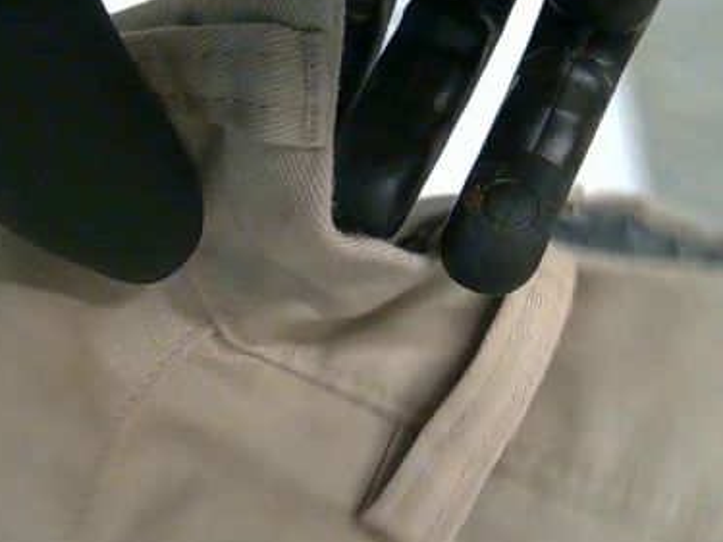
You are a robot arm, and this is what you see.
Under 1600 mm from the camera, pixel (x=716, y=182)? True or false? True.
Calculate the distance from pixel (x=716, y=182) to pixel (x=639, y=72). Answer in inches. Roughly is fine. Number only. 5
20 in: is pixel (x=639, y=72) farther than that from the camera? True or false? True.
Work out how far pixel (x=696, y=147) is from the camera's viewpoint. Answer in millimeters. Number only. 705
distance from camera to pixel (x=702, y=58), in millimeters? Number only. 728
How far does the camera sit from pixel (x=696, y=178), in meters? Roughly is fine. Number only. 0.70
